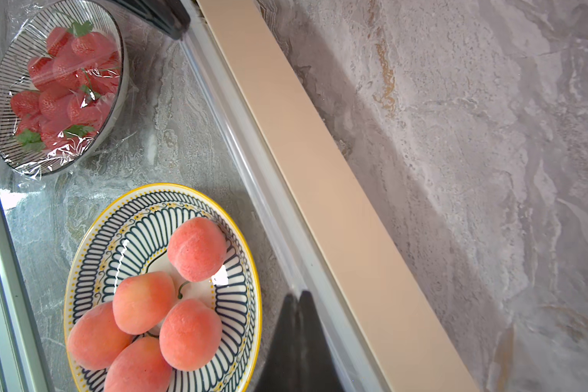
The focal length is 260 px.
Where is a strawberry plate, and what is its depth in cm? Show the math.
Pixel: (61, 77)
Opposite edges: (17, 171), (101, 7)
Size in pixels = √((101 - 17)² + (171 - 7)²) = 184 px
Actual size ≈ 19.9 cm
Distance from the camera = focal length × actual size / size in pixels = 260 × 19.9 / 184 = 28.1 cm
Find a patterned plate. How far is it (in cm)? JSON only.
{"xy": [122, 248], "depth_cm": 27.8}
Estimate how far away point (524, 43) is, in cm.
22.1
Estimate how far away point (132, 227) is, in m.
0.276
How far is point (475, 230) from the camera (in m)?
0.210
